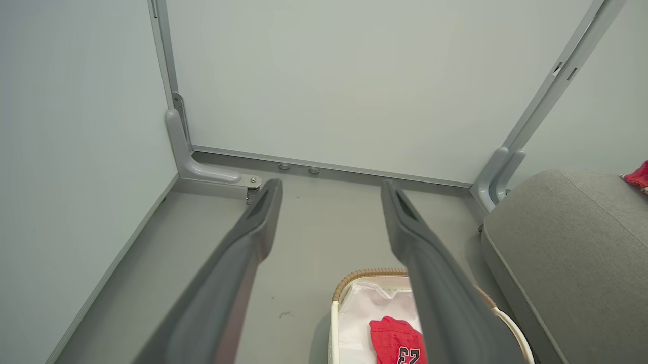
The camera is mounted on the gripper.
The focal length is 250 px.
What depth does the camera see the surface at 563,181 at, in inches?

about 18.5 inches

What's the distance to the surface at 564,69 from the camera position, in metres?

about 0.603 metres

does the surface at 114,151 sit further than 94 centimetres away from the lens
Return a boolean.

false

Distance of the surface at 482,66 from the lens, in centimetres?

about 60.7 centimetres

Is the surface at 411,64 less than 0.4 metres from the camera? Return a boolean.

false

